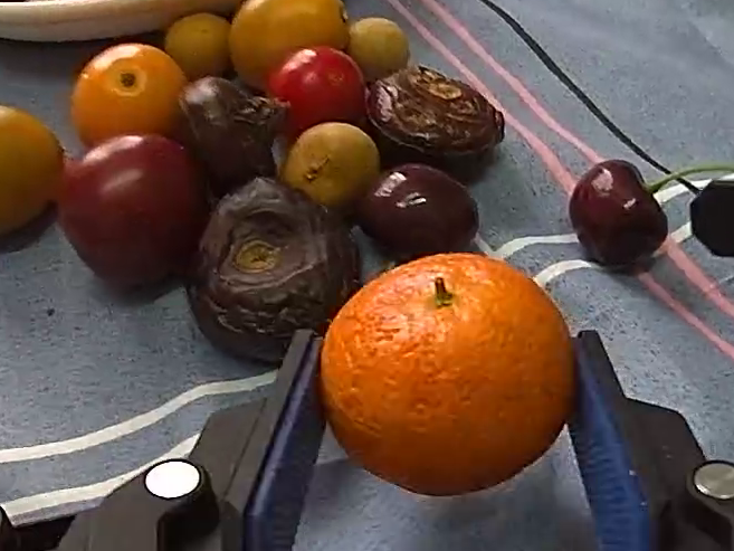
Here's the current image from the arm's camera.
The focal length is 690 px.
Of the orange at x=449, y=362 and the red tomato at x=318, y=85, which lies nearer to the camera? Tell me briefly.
The orange.

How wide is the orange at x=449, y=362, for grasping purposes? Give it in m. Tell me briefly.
Somewhere near 0.041 m.

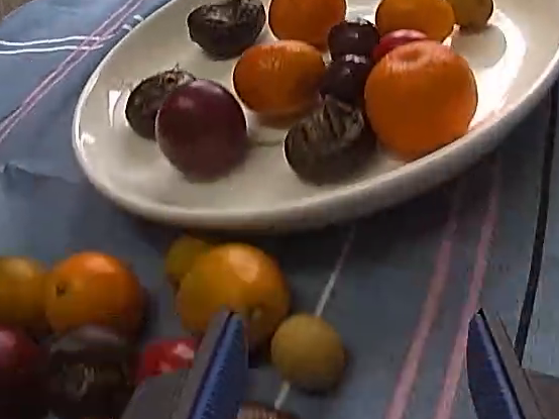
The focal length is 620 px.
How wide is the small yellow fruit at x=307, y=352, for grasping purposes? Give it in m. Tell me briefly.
Somewhere near 0.024 m.

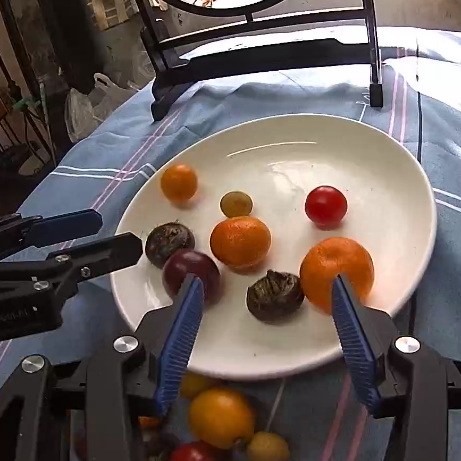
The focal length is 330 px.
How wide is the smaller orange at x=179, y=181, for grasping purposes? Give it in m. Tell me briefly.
Somewhere near 0.036 m.

